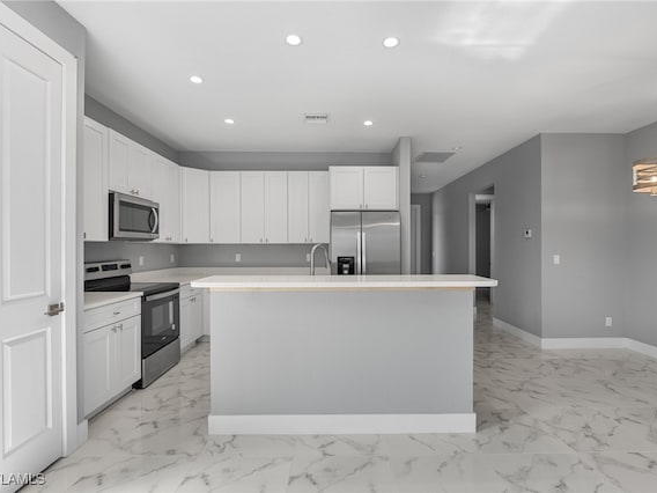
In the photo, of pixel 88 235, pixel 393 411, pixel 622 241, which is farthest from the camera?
pixel 622 241

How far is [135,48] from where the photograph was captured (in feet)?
8.47

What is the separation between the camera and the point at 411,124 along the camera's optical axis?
162 inches

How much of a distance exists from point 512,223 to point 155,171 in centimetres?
488

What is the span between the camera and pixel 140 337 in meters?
3.21

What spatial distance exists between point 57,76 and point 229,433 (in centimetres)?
247

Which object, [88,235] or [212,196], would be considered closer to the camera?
[88,235]

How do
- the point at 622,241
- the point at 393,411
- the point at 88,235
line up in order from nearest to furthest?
the point at 393,411, the point at 88,235, the point at 622,241

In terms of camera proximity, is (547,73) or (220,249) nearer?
(547,73)

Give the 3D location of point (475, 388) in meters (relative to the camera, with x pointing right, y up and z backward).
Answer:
(1.34, -1.29, -3.20)

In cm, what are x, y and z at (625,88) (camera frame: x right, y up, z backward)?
(269, 143, -317)

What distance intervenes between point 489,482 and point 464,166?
544 centimetres

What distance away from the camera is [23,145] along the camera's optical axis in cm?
190

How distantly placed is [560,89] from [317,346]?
122 inches

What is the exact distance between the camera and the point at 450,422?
2438mm

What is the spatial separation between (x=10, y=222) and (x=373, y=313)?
2111 mm

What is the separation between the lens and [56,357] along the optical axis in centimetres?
211

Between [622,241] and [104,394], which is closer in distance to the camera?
[104,394]

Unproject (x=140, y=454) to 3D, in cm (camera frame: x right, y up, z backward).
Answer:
(-117, -129, -224)

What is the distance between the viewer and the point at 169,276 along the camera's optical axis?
4.79m

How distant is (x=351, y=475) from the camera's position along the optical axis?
199 centimetres

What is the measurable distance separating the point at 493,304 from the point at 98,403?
563 centimetres

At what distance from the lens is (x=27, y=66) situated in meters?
1.91
